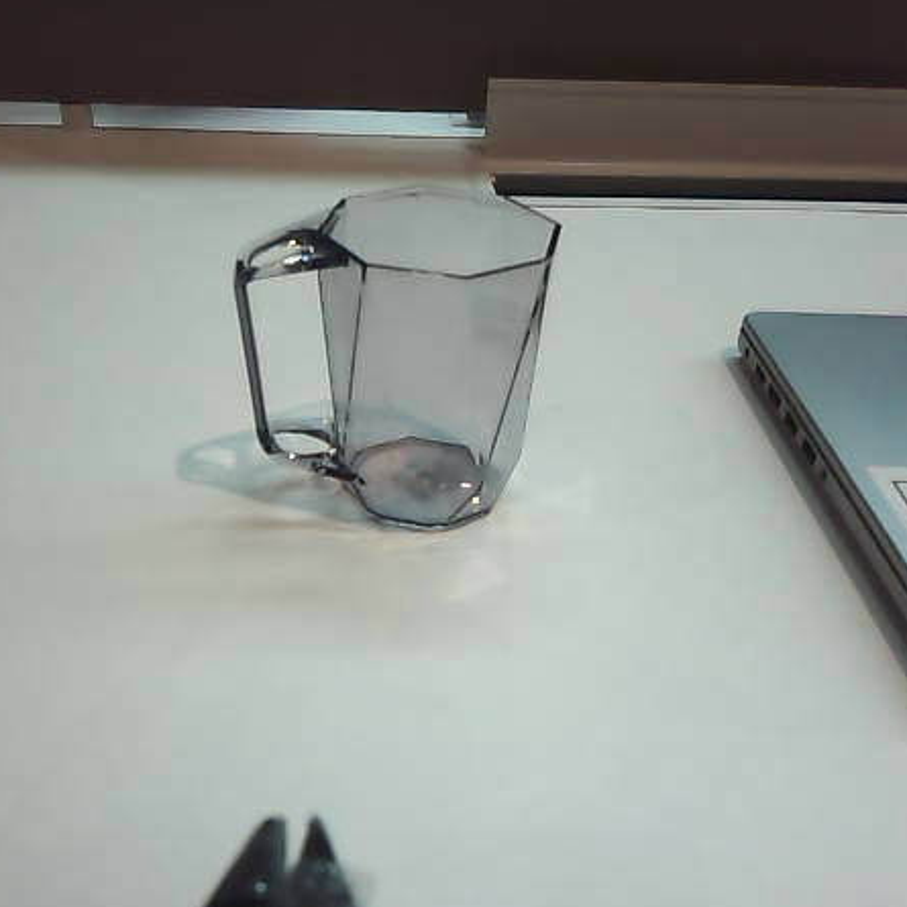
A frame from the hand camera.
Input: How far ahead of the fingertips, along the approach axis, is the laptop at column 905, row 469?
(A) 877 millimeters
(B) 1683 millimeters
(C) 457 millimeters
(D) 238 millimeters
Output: D
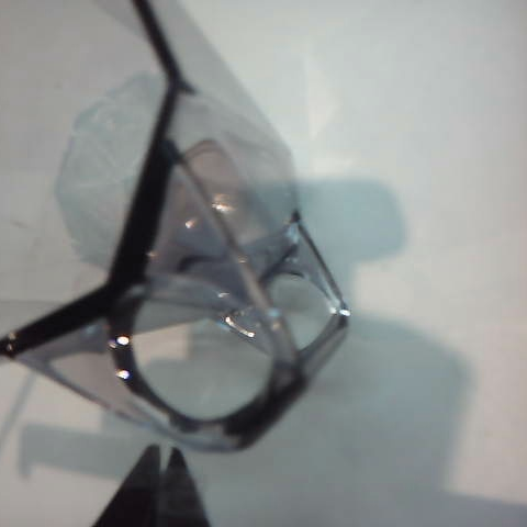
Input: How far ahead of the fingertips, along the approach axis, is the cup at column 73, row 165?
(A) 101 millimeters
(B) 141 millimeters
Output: B
